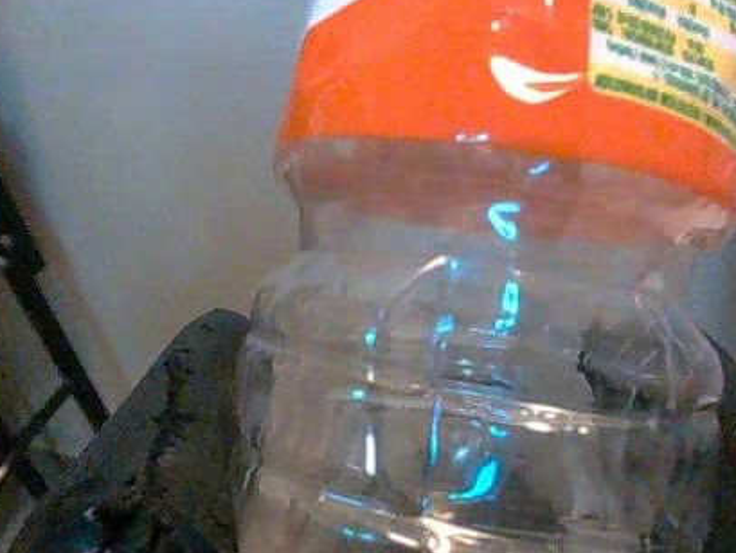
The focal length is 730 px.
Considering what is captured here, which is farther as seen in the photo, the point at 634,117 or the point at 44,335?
the point at 44,335

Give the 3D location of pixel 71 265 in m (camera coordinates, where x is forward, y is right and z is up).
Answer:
(0.825, -0.332, 0.011)

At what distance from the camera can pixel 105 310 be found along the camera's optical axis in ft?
2.759

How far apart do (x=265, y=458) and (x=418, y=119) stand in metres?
0.036

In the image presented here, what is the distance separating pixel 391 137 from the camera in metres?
0.068

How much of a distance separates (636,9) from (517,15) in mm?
11

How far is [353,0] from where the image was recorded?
0.239 feet

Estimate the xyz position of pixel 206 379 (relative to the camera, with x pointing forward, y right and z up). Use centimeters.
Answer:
(7.7, -1.7, -1.1)

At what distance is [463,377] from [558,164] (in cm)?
2.1

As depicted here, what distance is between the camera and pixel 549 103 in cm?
6.4

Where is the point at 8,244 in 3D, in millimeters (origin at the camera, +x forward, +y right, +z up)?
(739, -360, 31)

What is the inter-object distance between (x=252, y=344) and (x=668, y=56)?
0.050 metres

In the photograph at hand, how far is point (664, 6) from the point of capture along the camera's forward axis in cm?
6.8

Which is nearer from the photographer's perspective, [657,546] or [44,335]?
[657,546]

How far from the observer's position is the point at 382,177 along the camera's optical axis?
71mm

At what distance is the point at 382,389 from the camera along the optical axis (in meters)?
0.070

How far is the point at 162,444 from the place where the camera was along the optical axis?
0.068 metres

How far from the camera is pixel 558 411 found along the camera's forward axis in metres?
0.068

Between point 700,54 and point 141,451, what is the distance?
63 millimetres

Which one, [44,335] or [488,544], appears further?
[44,335]

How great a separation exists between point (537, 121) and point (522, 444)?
2.9 cm
